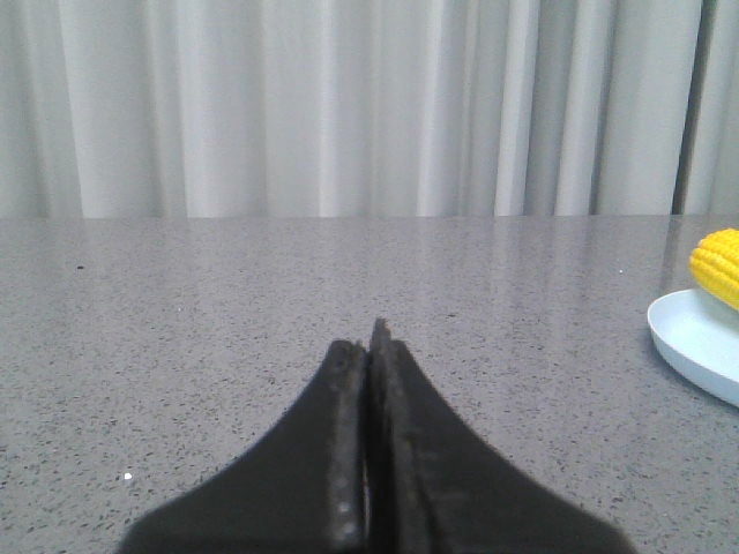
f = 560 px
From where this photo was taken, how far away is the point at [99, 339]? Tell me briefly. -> Looks like 39 cm.
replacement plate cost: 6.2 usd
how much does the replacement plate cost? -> 6.2 usd
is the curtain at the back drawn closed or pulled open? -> it's drawn closed across the whole background.
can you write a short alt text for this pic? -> a gripper's view over a speckled grey tabletop, with a partly visible plate at the right edge and a pale backdrop behind.
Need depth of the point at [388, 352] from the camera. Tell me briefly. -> About 11 cm from the camera.
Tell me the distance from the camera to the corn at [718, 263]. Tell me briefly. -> About 40 cm.
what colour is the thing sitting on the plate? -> it's bright yellow.
